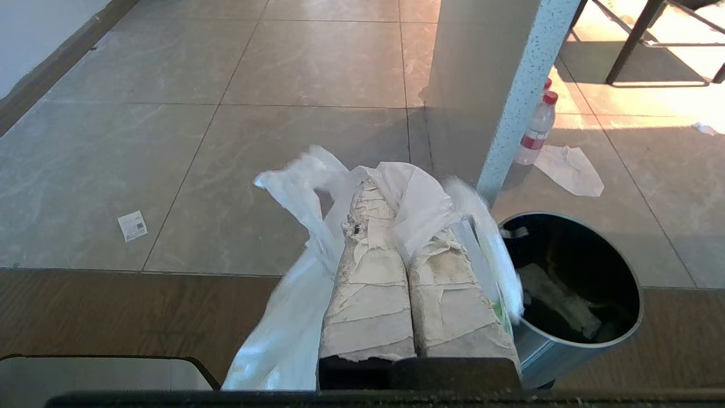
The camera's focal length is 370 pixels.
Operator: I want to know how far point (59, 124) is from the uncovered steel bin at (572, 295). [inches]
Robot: Roughly 57.2 inches.
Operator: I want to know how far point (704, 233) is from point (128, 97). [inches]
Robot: Roughly 69.1 inches.
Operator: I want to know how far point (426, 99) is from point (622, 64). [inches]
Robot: Roughly 29.4 inches.
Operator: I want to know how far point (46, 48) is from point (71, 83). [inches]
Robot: Roughly 5.2 inches.
